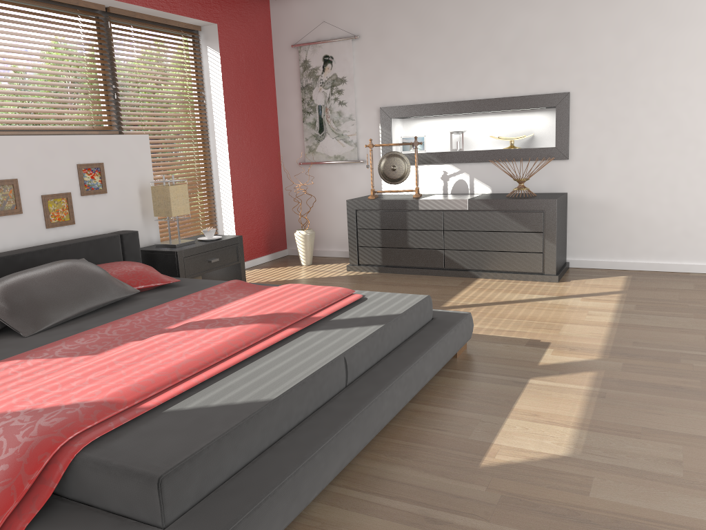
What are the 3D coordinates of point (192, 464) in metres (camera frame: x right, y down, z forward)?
(-0.40, 0.50, 1.52)

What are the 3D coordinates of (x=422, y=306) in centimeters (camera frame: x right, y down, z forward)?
(33, 20, 291)

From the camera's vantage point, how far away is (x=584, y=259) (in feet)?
16.0

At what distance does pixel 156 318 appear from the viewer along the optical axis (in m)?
2.71

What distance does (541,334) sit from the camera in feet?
10.8

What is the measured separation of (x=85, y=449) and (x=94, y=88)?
11.3 feet

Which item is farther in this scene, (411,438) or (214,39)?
(214,39)

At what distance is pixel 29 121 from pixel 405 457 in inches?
127

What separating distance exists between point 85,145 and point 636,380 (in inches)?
135

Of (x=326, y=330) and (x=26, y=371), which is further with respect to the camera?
(x=326, y=330)

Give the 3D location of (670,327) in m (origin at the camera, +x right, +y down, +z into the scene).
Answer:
(1.72, 0.34, 3.31)

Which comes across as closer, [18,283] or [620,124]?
[18,283]

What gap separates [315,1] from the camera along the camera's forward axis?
5521mm

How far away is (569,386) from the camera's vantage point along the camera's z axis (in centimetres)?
260

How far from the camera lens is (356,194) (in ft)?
18.7

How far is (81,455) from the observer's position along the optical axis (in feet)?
5.12

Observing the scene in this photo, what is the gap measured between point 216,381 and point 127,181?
2.64 m

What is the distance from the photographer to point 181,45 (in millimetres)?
4975

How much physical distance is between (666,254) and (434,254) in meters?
1.73

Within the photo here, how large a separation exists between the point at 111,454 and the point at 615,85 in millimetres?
4339

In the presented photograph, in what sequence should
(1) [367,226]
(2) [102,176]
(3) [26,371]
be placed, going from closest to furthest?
(3) [26,371] → (2) [102,176] → (1) [367,226]

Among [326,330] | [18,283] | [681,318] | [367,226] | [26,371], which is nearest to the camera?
[26,371]

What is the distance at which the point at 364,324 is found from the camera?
2569 millimetres
